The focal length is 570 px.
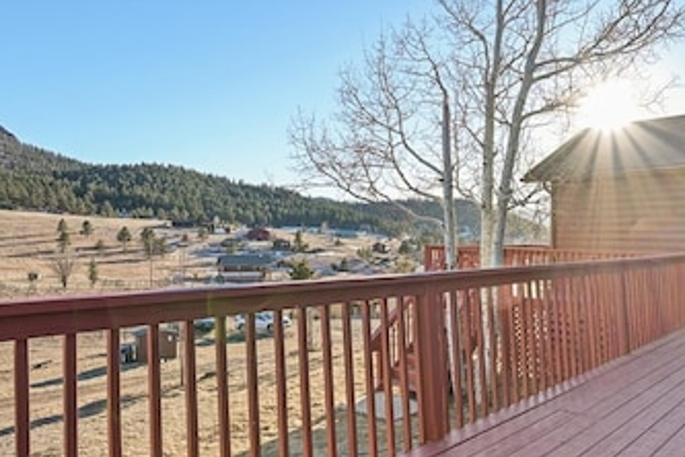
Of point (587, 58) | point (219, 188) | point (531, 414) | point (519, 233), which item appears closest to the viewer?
point (531, 414)

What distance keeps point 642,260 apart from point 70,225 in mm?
12810

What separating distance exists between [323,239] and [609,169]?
800cm

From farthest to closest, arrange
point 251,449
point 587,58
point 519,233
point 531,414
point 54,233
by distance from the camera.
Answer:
point 54,233 → point 519,233 → point 587,58 → point 531,414 → point 251,449

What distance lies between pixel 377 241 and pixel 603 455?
472 inches

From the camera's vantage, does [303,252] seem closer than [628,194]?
No

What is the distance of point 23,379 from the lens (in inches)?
69.4

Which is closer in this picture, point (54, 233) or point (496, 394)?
point (496, 394)

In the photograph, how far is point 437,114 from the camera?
10.9 meters

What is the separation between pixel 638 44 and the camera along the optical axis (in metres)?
9.03

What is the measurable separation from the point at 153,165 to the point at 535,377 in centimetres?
1873

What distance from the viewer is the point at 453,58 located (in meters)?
10.5

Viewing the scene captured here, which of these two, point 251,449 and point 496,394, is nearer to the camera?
point 251,449

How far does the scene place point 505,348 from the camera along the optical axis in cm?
392

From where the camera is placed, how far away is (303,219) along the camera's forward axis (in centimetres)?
1585

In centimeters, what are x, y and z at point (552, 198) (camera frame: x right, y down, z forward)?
(420, -60, 1088)

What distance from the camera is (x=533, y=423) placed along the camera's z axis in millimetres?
3314

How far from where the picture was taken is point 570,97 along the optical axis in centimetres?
970

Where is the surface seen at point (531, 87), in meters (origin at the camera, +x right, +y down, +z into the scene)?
(3.44, -2.54, 9.88)

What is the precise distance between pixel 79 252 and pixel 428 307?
13035mm

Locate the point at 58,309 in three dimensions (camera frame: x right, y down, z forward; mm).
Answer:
(-845, 245, 1842)

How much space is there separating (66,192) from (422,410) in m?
14.2

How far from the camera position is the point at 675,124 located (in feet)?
37.2
